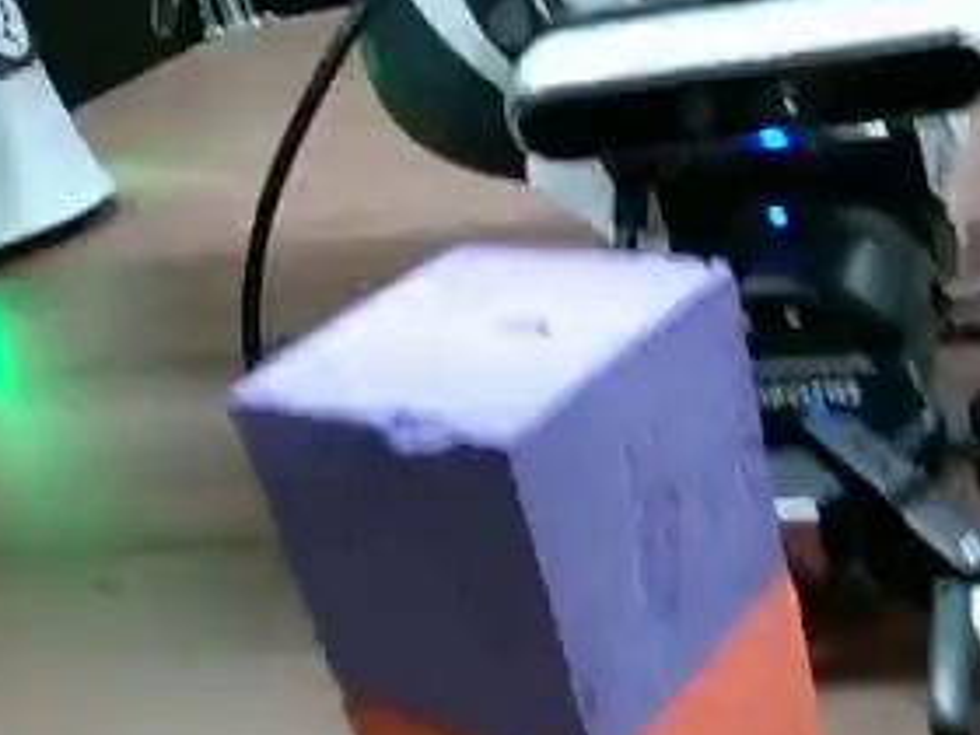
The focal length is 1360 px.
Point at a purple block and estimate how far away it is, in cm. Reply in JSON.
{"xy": [512, 460], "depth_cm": 17.9}
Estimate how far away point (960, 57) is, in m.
0.293
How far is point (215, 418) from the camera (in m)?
0.516
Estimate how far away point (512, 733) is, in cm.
20.9
